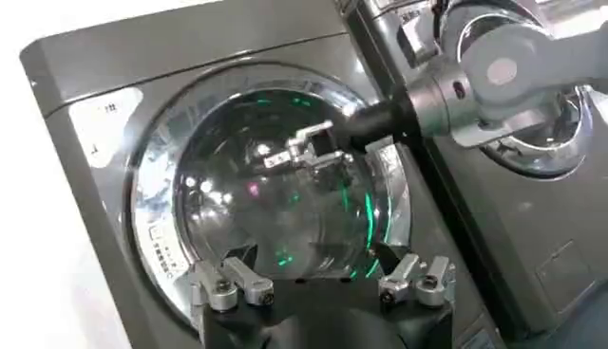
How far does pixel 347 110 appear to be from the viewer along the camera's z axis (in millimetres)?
688

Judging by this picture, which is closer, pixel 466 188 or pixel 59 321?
pixel 59 321

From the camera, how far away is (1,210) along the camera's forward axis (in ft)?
1.710

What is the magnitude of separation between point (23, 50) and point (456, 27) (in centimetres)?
106.1

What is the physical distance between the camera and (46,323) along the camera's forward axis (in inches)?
19.83

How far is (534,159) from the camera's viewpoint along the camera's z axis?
2.744 feet

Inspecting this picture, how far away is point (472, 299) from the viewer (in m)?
0.658

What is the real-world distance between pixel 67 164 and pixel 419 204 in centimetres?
70.3

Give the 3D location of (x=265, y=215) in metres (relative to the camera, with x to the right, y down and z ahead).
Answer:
(-0.075, 0.071, 0.600)

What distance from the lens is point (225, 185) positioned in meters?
0.585

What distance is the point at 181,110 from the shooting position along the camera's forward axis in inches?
22.57

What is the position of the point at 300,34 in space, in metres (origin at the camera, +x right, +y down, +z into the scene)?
(-0.010, -0.346, 0.750)

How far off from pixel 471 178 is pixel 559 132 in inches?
16.80

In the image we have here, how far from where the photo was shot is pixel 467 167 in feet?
2.429

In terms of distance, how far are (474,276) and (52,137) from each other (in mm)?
896

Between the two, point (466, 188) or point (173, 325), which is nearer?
point (173, 325)

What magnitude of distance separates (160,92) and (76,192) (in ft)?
0.750

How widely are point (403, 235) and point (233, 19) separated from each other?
0.600 meters

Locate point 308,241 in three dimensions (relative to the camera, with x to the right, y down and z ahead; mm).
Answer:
(7, 123, 613)

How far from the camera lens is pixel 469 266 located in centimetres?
71.3
